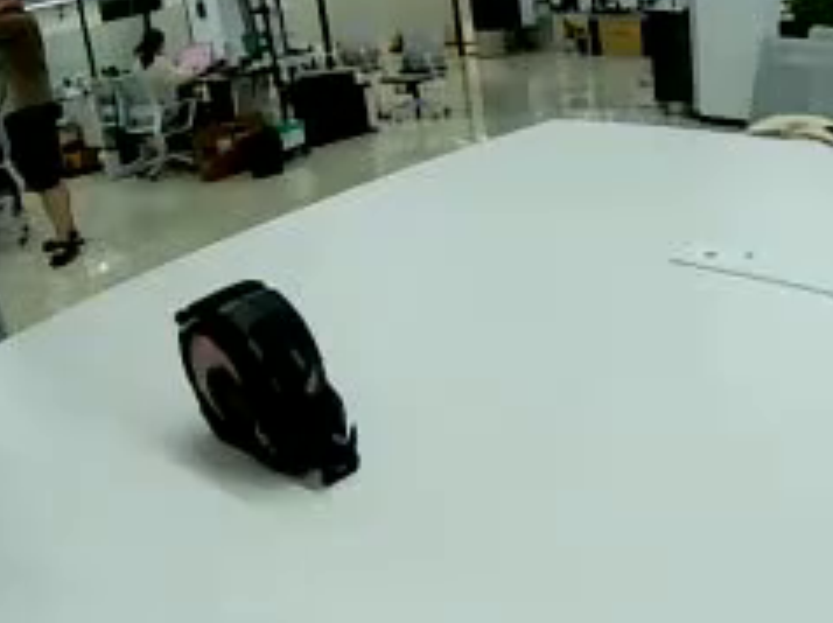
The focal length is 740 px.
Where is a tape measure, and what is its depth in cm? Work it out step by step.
Position in the image: (257, 379)
Edge pixels: (220, 290), (303, 475)
Size in the image = sqrt((303 - 220)^2 + (475 - 290)^2) = 203 px
Actual size: about 10.0 cm
Depth = focal length * actual size / size in the image = 740 * 10.0 / 203 = 36.5 cm
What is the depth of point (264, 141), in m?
4.533
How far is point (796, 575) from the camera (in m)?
0.251
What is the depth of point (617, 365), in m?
0.418
